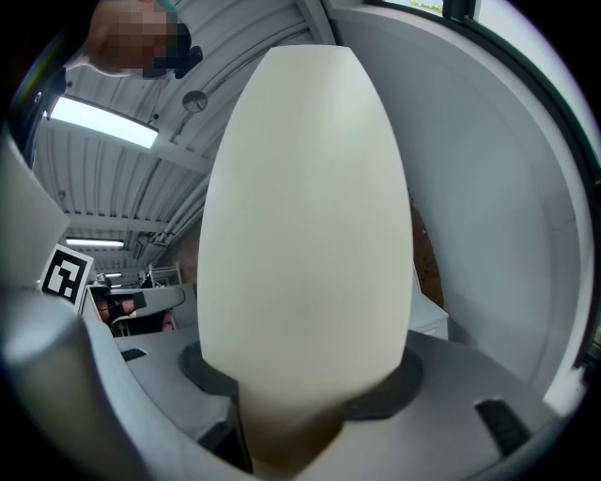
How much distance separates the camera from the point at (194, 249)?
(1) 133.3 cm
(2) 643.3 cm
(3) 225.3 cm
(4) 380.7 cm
3
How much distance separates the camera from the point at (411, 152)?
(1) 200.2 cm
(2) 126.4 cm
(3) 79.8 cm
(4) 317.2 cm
3
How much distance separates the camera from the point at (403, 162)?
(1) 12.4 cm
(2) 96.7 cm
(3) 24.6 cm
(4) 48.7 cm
2
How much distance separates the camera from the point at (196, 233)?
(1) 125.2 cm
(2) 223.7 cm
2
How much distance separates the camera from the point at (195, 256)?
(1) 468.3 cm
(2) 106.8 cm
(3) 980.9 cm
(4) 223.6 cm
4
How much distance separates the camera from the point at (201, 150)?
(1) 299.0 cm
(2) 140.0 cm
2
